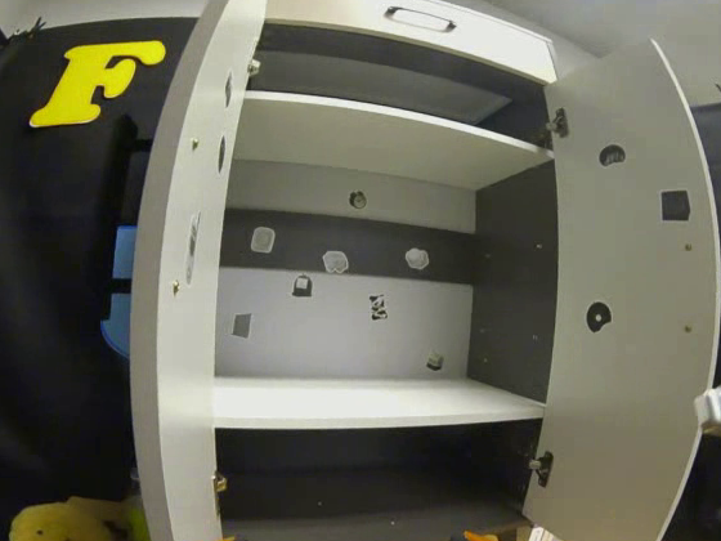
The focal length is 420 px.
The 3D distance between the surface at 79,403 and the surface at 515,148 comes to nine hundred sixty millimetres.
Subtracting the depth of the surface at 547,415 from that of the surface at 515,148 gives seventy-nine millimetres.
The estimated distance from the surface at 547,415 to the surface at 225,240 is six hundred twenty-six millimetres.
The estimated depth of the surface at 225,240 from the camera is seven hundred fourteen millimetres.
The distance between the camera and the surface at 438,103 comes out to seven hundred sixty-two millimetres.
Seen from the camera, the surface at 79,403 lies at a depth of six hundred fifty-one millimetres.
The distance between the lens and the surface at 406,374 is seven hundred fifty-seven millimetres.
